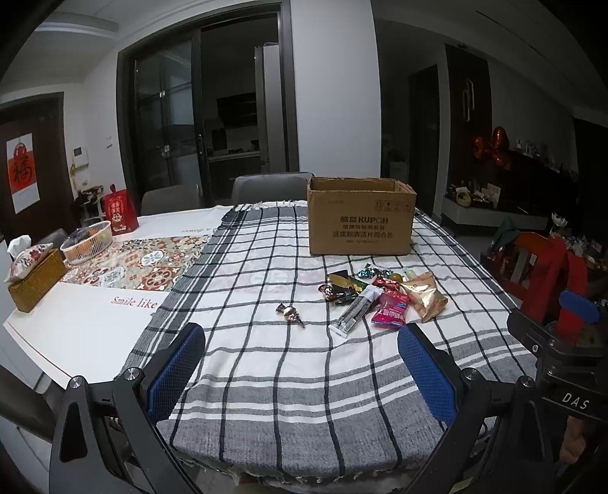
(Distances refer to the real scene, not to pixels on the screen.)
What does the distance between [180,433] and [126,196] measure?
0.922 m

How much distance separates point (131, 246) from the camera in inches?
25.84

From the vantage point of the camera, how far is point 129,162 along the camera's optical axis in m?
1.549

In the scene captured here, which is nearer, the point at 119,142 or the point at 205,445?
the point at 205,445

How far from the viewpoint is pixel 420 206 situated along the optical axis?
3071mm

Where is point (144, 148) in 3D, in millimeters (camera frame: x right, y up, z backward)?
(-1378, 973, -1554)

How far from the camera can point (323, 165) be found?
1557 millimetres

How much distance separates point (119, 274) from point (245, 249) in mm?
373

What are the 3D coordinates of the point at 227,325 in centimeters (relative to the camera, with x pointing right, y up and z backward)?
(-11.8, -10.7, -35.1)

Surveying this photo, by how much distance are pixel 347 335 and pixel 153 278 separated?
0.451 meters

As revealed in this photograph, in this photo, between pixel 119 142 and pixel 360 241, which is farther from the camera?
pixel 119 142

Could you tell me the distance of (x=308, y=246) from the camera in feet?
1.889

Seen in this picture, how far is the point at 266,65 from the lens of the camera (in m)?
1.327

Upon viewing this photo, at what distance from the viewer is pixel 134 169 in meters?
1.638

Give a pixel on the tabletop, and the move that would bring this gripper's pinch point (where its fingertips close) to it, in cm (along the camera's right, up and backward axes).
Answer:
(265, 380), offset (-4.4, -11.8, -13.2)

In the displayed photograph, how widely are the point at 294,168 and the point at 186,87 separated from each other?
1.148 meters

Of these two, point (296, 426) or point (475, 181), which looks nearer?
point (296, 426)

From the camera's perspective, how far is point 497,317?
11.96 inches
